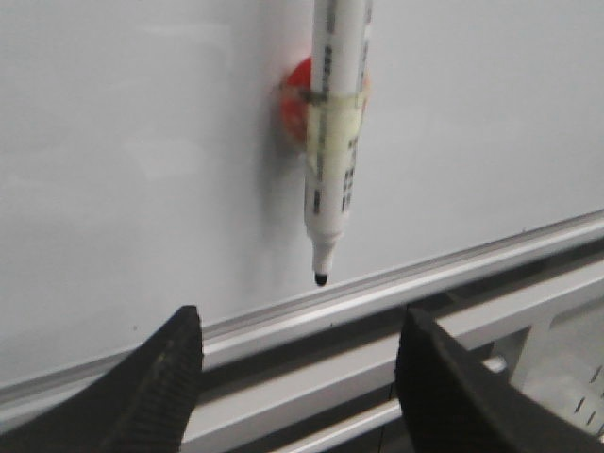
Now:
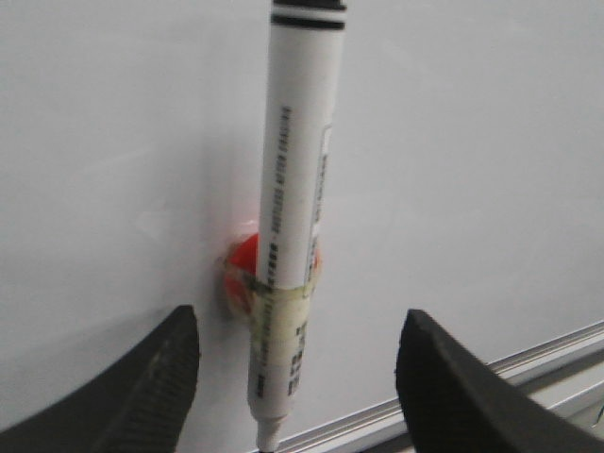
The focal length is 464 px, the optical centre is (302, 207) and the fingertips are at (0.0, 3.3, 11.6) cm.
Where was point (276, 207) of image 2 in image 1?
[331, 4]
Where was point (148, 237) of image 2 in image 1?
[210, 49]
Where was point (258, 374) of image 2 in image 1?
[314, 189]
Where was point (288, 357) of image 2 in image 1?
[341, 170]
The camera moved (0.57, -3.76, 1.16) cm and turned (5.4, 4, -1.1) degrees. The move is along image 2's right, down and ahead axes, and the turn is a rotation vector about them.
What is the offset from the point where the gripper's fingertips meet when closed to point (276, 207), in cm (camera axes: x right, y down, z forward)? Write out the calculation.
In image 1: (331, 4)
Lens distortion: small
With the camera's turn undone = (331, 4) rotated by (-5.4, -4, 1.1) degrees = (301, 55)
Disparity in y = 55 - 207 = -152 px
Pixels from centre = 55 - 207 = -152 px
Depth = (focal length * move down - pixels from centre * move ahead) / disparity = (464 * (-3.76) - (-152) * 1.16) / (-152) = (-1744.64 - (-176.32)) / (-152) = -1568.32 / (-152) = 10.3 cm
Right of the camera = (x - centre x) * depth / focal length = (276 - 302) * 10.3 / 464 = -0.6 cm
Down from the camera = (y - centre y) * depth / focal length = (207 - 207) * 10.3 / 464 = 0.0 cm
Offset = (right, down, depth) - fingertips = (-0.6, 0.0, 10.3) - (0.0, 3.3, 11.6) = (-0.6, -3.3, -1.3) cm
If I closed now, would that point be between the fingertips? no
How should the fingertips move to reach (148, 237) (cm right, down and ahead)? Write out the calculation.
In image 1: (210, 49)
Lens distortion: small
With the camera's turn undone = (210, 49) rotated by (-5.4, -4, 1.1) degrees = (181, 92)
Disparity in y = 92 - 237 = -145 px
Pixels from centre = 92 - 207 = -115 px
Depth = (focal length * move down - pixels from centre * move ahead) / disparity = (464 * (-3.76) - (-115) * 1.16) / (-145) = (-1744.64 - (-133.4)) / (-145) = -1611.24 / (-145) = 11.1 cm
Right of the camera = (x - centre x) * depth / focal length = (148 - 302) * 11.1 / 464 = -3.7 cm
Down from the camera = (y - centre y) * depth / focal length = (237 - 207) * 11.1 / 464 = 0.7 cm
Offset = (right, down, depth) - fingertips = (-3.7, 0.7, 11.1) - (0.0, 3.3, 11.6) = (-3.7, -2.6, -0.5) cm
If I closed now, would that point be between the fingertips? no
